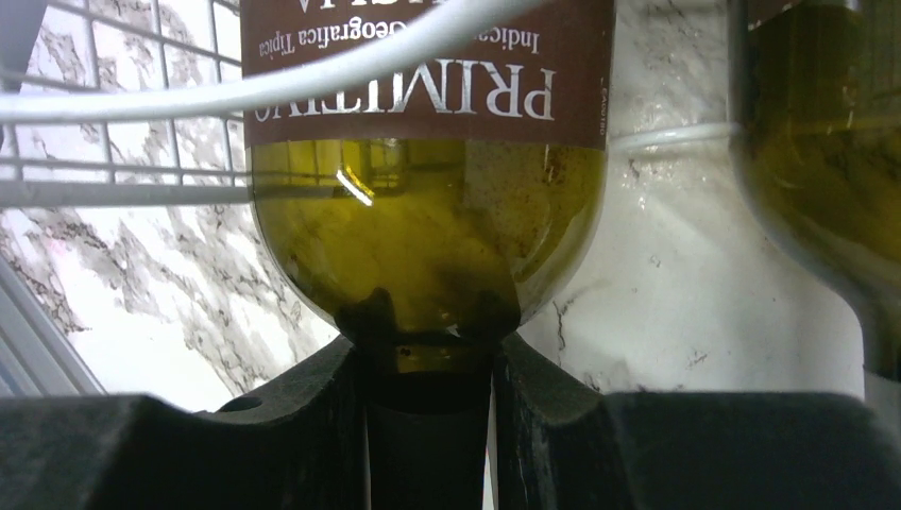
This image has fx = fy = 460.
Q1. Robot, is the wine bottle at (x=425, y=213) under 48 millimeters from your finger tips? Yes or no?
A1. No

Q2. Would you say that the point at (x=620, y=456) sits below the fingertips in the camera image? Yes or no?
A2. Yes

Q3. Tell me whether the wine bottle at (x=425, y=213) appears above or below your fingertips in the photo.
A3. Above

